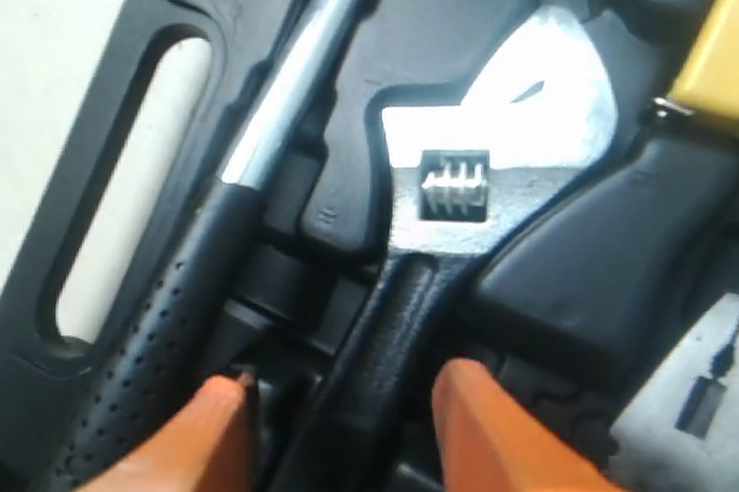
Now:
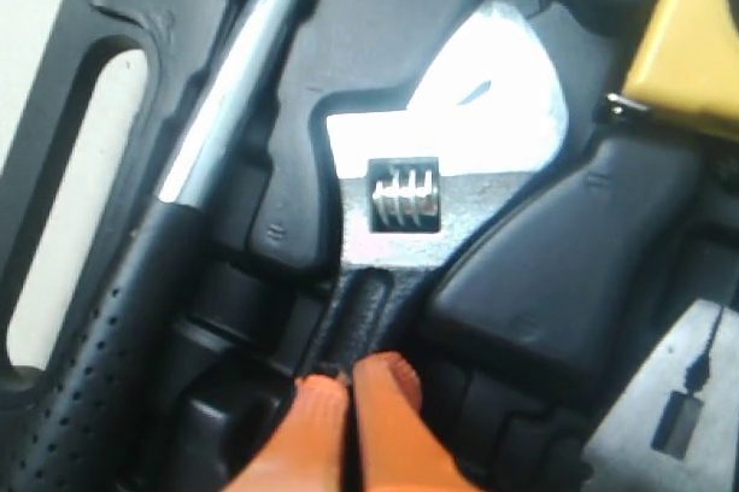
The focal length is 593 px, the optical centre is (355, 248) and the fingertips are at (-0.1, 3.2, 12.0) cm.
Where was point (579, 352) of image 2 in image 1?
[615, 336]
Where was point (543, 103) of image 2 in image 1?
[592, 104]
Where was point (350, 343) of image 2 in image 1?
[393, 322]
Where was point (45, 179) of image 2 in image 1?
[107, 153]
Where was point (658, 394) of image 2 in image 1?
[685, 379]
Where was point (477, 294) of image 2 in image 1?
[521, 281]
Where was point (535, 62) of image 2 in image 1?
[588, 66]
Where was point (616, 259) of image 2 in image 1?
[655, 252]
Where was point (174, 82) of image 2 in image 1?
[237, 70]
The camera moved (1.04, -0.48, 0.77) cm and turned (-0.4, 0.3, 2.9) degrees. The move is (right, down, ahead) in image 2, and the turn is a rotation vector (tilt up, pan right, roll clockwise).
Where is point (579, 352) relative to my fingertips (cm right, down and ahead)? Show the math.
Same point in image 1: (615, 336)
Lens distortion: small
Corrected for the turn = (615, 336) rotated by (0.4, -0.3, -2.9) degrees = (615, 318)
Shift in x = 615 - 579 = 36 px
Pixels from centre = 615 - 355 = 260 px
Depth = (focal length * move right - pixels from centre * move ahead) / shift = (593 * 1.04 - 260 * 0.77) / 36 = (616.72 - 200.2) / 36 = 416.52 / 36 = 11.6 cm
Right of the camera = (x - centre x) * depth / focal length = (579 - 355) * 11.6 / 593 = 4.4 cm
Down from the camera = (y - centre y) * depth / focal length = (352 - 248) * 11.6 / 593 = 2.0 cm
Offset = (right, down, depth) - fingertips = (4.4, 2.0, 11.6) - (-0.1, 3.2, 12.0) = (4.5, -1.2, -0.4) cm
Between the fingers? maybe
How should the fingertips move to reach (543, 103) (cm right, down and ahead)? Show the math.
Same point in image 1: (592, 104)
Lens distortion: small
Corrected for the turn = (592, 104) rotated by (0.4, -0.3, -2.9) degrees = (581, 88)
Shift in x = 581 - 543 = 38 px
Pixels from centre = 581 - 355 = 226 px
Depth = (focal length * move right - pixels from centre * move ahead) / shift = (593 * 1.04 - 226 * 0.77) / 38 = (616.72 - 174.02) / 38 = 442.7 / 38 = 11.7 cm
Right of the camera = (x - centre x) * depth / focal length = (543 - 355) * 11.7 / 593 = 3.7 cm
Down from the camera = (y - centre y) * depth / focal length = (103 - 248) * 11.7 / 593 = -2.9 cm
Offset = (right, down, depth) - fingertips = (3.7, -2.9, 11.7) - (-0.1, 3.2, 12.0) = (3.8, -6.1, -0.3) cm
Between the fingers? no
